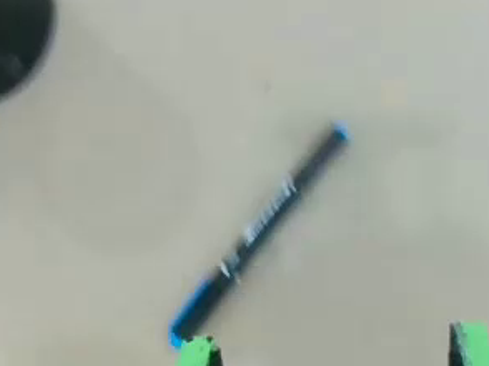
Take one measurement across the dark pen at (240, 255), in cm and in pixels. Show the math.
Real size ≈ 13.3 cm
Opposite edges: (170, 343), (344, 125)
Size in pixels = √((344 − 170)² + (343 − 125)²) = 279 px
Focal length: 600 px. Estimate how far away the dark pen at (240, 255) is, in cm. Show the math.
Distance = focal length × real size ÷ size in pixels = 600 × 13.3 ÷ 279 = 28.6 cm
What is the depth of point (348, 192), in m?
0.285
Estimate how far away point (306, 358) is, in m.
0.289
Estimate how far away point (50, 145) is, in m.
0.279
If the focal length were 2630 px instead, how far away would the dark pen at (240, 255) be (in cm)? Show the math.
Distance = focal length × real size ÷ size in pixels = 2630 × 13.3 ÷ 279 = 125.4 cm
